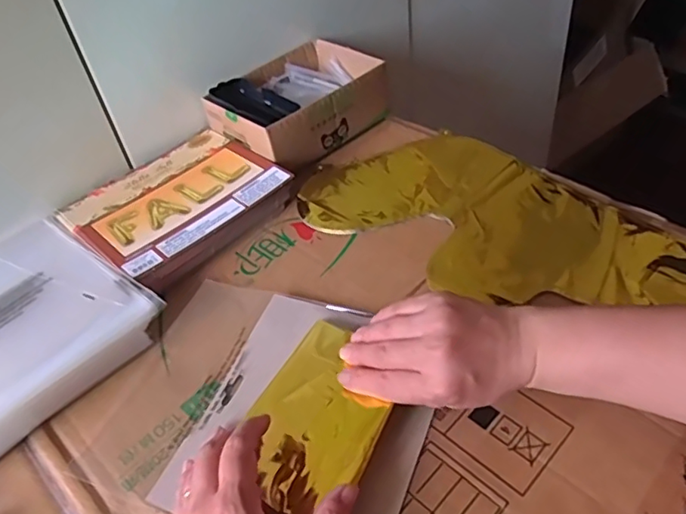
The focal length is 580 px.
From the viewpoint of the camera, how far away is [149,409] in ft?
1.505

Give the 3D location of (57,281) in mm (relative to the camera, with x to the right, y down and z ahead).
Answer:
(-265, 23, 537)

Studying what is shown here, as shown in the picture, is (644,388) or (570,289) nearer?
(644,388)

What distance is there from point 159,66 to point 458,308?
520 millimetres

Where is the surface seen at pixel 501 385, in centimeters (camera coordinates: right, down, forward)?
(10.3, 8.4, 37.8)

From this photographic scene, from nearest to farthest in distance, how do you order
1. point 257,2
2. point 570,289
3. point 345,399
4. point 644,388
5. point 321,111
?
point 644,388
point 345,399
point 570,289
point 321,111
point 257,2

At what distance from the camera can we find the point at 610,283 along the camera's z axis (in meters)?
0.499

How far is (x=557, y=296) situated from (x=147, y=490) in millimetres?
355

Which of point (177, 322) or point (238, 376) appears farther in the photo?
point (177, 322)

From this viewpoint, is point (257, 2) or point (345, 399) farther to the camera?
point (257, 2)

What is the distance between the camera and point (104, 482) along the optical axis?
417 mm

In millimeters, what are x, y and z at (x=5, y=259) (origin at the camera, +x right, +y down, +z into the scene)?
(-332, 3, 570)

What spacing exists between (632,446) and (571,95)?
1571 millimetres

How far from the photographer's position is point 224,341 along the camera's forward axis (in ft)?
1.625

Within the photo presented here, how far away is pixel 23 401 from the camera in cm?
44.9

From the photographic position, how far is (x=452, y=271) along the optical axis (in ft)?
1.680

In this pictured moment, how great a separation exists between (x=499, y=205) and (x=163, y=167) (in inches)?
14.65

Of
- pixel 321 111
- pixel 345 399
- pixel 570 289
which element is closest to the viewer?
pixel 345 399

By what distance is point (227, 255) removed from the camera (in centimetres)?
57.9

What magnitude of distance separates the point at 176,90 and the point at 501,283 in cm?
47.5

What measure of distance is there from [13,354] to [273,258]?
237 millimetres

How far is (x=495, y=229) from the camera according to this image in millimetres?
551

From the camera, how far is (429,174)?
2.036 feet
